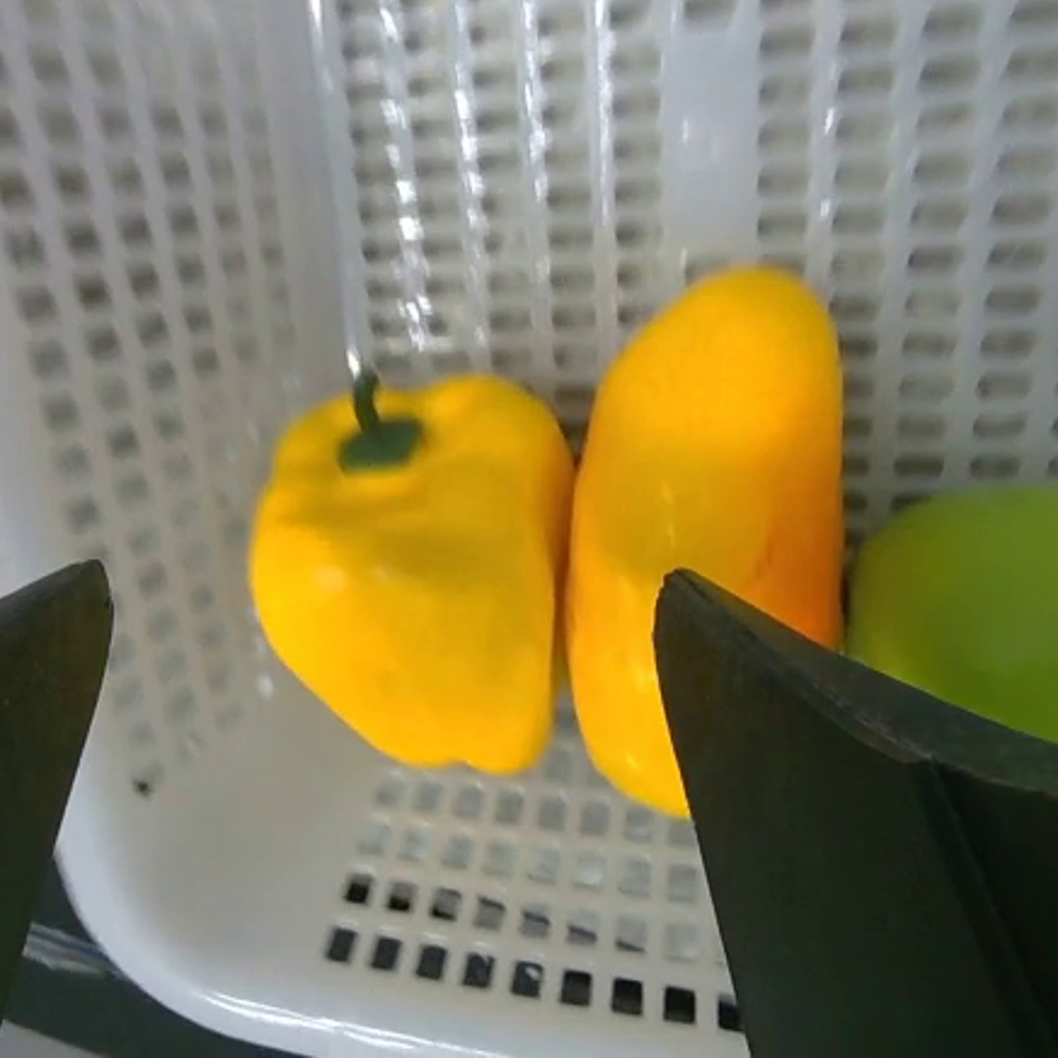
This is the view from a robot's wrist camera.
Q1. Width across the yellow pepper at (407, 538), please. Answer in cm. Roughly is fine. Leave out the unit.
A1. 6

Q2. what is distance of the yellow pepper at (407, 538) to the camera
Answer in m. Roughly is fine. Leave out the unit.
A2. 0.19

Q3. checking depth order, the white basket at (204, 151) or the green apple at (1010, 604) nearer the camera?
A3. green apple

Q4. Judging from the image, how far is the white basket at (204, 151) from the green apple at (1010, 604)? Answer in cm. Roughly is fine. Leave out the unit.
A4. 18

